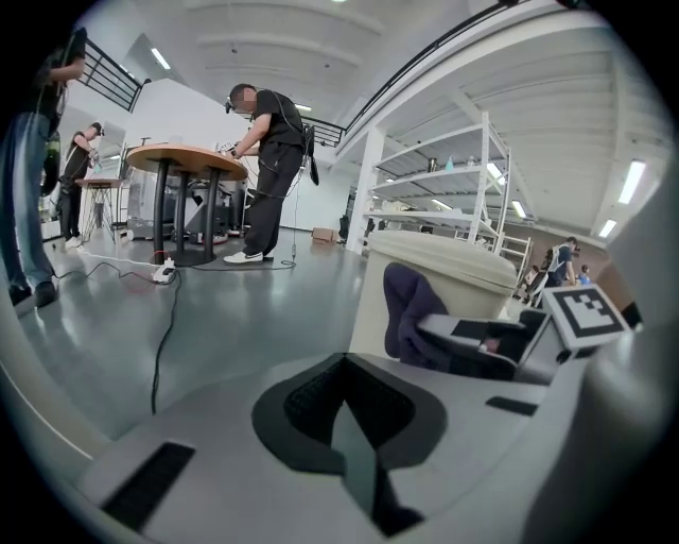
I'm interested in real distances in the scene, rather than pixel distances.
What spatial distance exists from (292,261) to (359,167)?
4431 mm

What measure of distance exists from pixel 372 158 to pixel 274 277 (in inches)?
105.96

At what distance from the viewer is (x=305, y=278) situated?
1.147 m

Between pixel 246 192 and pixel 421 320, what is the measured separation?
2.794 meters

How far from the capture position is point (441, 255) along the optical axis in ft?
0.630

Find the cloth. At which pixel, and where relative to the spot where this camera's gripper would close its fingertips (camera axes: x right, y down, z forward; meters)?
(408,313), offset (0.076, -0.003, 0.074)

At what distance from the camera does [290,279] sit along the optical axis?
1067 millimetres

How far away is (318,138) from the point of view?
165.88 inches

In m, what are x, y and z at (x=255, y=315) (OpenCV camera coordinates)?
(-0.355, 0.175, 0.613)

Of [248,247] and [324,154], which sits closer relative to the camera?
[248,247]

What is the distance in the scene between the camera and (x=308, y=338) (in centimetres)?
56.1

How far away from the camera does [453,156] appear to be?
142.3 cm

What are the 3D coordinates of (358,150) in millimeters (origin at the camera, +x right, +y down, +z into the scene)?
(434, -2973, 3306)

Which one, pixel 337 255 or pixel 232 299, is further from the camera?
pixel 337 255

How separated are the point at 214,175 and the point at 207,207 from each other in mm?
257

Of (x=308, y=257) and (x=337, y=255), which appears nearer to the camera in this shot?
(x=308, y=257)

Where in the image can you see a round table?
(187, 159)

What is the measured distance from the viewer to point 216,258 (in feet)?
3.796

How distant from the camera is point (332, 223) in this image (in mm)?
5779
